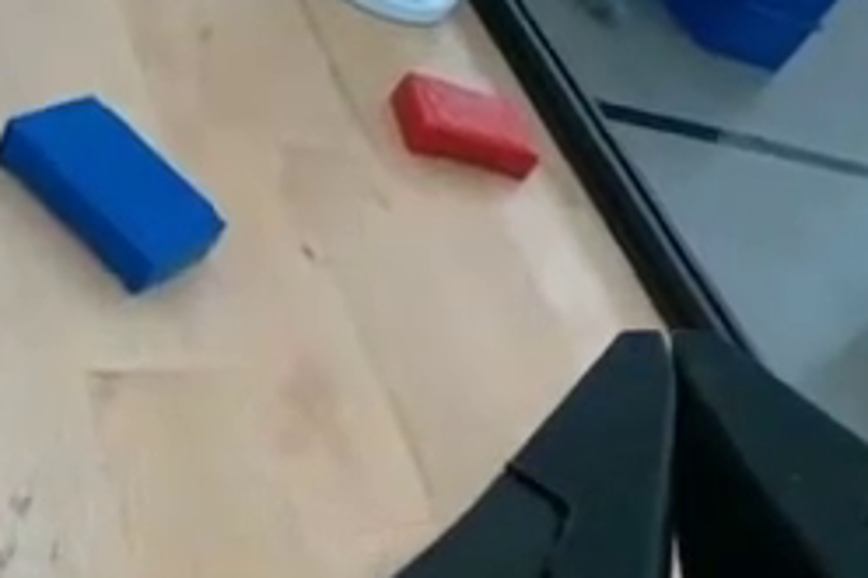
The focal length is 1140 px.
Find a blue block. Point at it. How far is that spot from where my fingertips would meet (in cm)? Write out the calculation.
Where the fingertips would meet: pixel (665, 371), depth ~ 10.9 cm
Blue block: pixel (113, 190), depth ~ 33.4 cm
Ahead = object depth - fingertip depth = 33.4 - 10.9 = 22.5 cm
Right of the fingertips ~ -14.1 cm
Down from the fingertips ~ -1.5 cm
Total distance = sqrt(ahead**2 + right**2 + down**2) = sqrt(22.5**2 + (-14.1)**2 + (-1.5)**2) = 26.6 cm
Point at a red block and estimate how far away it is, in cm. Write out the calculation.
Location: (467, 124)
Edge pixels: (391, 105), (537, 143)
Span in pixels = sqrt((537 - 391)**2 + (143 - 105)**2) = 151 px
Real span ~ 6.6 cm
Depth = focal length * real span / span in pixels = 1140 * 6.6 / 151 = 49.8 cm
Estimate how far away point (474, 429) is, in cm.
37.4
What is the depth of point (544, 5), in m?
2.852
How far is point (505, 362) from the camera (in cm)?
40.9
